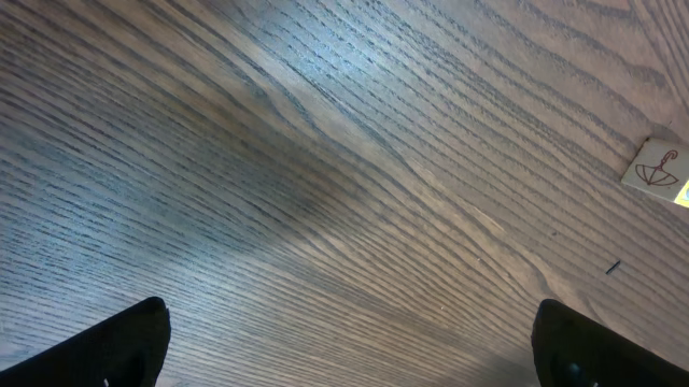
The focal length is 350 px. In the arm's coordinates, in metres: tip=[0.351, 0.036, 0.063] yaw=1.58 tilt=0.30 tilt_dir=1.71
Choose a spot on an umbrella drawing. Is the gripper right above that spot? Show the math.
Umbrella drawing: pixel (656, 170)
Where the gripper would land: (297, 204)
Gap right in the image ≈ 0.205 m
Gap up in the image ≈ 0.003 m
Image right, in the arm's axes = (cos(yaw), sin(yaw)) = (cos(1.58), sin(1.58)) = (-0.009, 1.000)
Image up, in the arm's axes = (-sin(yaw), cos(yaw)) = (-1.000, -0.009)
Move = gap right × image right + gap up × image up = 0.205 × (-0.009, 1.000) + 0.003 × (-1.000, -0.009) = (-0.005, 0.205) m
New position = tip + move = (0.351, 0.036) + (-0.005, 0.205) = (0.346, 0.241) m
Distance to move = √((-0.005)² + 0.205²) = 0.205 m
Lined up (within 0.02 m)? 0.205 ≥ 0.02, so no
